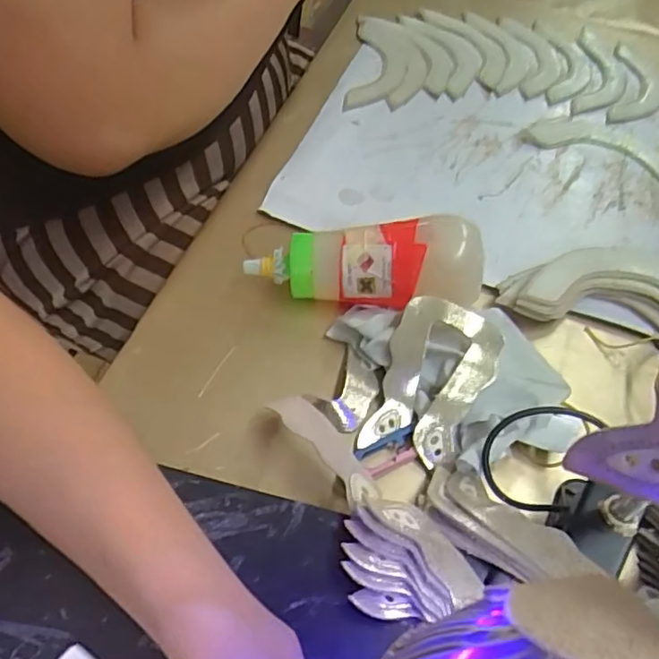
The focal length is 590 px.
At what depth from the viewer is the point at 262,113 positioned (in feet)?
1.882

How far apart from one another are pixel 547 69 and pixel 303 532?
556mm

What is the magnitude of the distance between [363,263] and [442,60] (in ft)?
1.155

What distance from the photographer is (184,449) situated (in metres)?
0.349

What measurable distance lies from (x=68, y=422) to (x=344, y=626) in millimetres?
155

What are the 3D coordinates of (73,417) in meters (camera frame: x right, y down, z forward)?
(-0.106, 0.037, 0.246)

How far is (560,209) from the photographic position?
495 mm

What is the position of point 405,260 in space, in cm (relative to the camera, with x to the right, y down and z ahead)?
(4.8, -4.4, 37.9)

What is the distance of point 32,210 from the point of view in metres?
0.500

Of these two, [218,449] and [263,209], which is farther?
[263,209]

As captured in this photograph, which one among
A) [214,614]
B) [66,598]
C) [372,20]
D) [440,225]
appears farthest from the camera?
[372,20]

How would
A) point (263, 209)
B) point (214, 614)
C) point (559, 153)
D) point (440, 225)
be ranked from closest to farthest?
point (214, 614), point (440, 225), point (263, 209), point (559, 153)

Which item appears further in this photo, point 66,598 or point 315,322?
point 315,322

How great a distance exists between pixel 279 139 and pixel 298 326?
205 millimetres

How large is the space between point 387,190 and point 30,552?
365mm

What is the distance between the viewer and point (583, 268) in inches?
16.80

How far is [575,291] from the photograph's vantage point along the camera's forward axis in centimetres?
42.5

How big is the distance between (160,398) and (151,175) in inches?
9.32

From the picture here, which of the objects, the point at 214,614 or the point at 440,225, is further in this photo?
the point at 440,225

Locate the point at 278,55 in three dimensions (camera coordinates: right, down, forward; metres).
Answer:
(-0.051, -0.279, 0.601)

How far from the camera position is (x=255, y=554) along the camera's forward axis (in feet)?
0.951

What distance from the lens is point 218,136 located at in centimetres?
53.5

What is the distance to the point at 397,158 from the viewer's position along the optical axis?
20.58 inches
